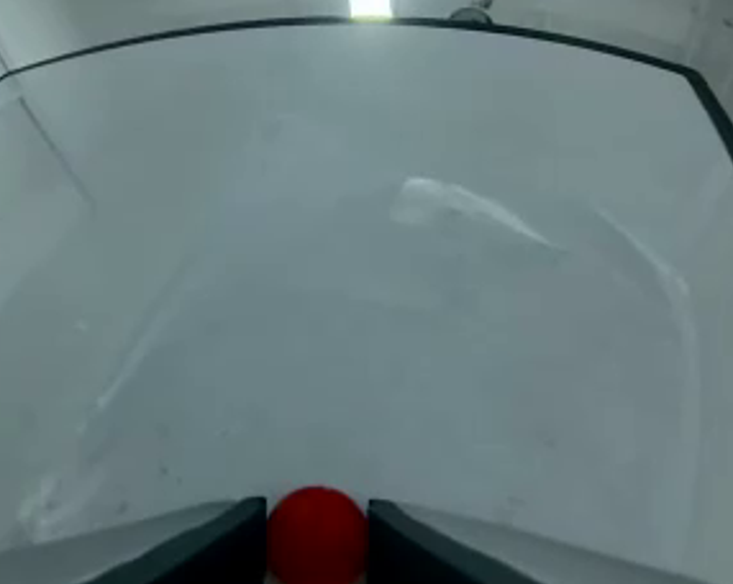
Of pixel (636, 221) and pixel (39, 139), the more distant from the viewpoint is pixel (39, 139).
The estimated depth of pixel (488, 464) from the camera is 11 centimetres.
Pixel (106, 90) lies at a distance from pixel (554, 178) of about 44 centimetres.
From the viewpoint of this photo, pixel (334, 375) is 13 centimetres away.
